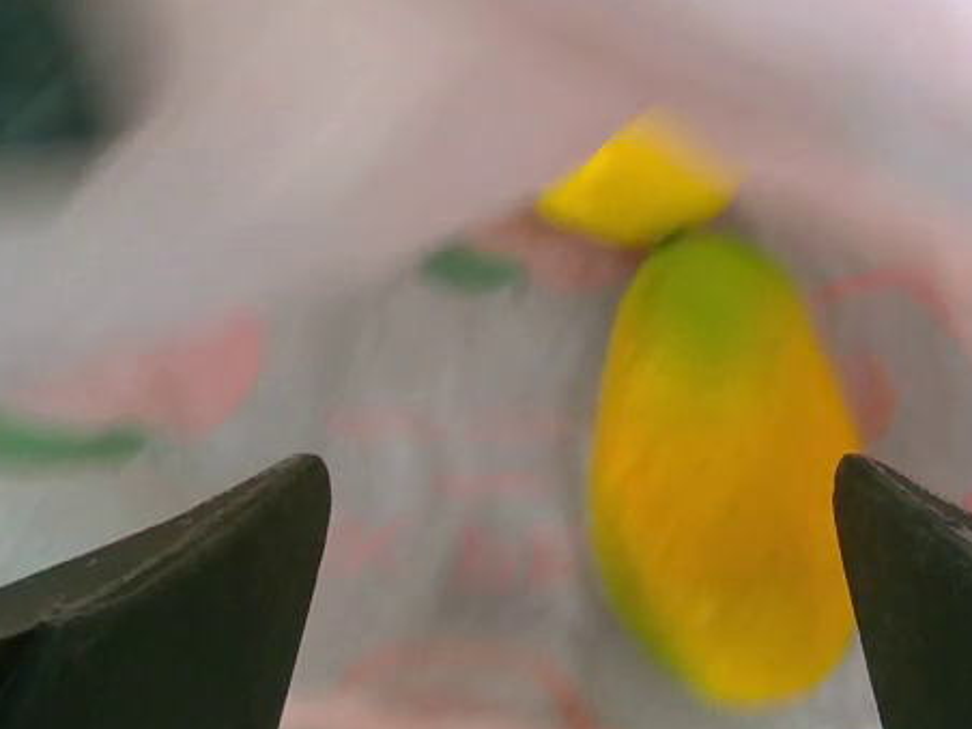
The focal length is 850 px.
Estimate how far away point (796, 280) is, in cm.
24.8
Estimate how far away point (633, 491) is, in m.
0.198
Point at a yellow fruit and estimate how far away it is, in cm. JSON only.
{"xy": [723, 439], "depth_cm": 19.7}
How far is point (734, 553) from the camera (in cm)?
19.0
